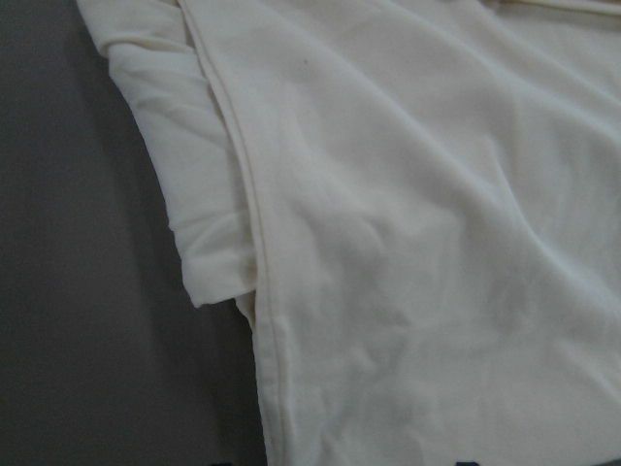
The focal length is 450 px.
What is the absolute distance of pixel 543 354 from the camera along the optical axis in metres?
0.177

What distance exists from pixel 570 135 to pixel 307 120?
4.56 inches

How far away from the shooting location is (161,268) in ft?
0.550

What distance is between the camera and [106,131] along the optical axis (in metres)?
0.173

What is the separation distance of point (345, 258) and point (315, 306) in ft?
0.060

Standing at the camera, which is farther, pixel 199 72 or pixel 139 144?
pixel 139 144

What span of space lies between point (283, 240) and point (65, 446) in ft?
0.339

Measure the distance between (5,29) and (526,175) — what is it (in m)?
0.216

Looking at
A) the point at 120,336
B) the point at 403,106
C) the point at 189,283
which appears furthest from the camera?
the point at 403,106

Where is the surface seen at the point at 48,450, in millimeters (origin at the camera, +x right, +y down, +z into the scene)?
(-89, 73, 152)

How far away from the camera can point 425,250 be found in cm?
16.0

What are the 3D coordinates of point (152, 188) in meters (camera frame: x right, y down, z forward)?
(-0.060, -0.018, 0.172)

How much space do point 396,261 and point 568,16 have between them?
14.5 cm

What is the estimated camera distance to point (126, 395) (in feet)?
0.520

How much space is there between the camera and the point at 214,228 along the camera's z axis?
13.9 centimetres

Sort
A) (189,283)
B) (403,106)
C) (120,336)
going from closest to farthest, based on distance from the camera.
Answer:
1. (189,283)
2. (120,336)
3. (403,106)

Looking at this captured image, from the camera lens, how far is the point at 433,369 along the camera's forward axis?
166mm

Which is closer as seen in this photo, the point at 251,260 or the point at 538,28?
the point at 251,260

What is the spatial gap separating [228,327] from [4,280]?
0.080 metres

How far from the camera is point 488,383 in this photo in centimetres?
17.2

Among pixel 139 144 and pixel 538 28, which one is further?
pixel 538 28

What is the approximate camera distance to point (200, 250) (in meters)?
0.139

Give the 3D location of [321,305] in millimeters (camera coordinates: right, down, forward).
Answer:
(3, 23, 148)
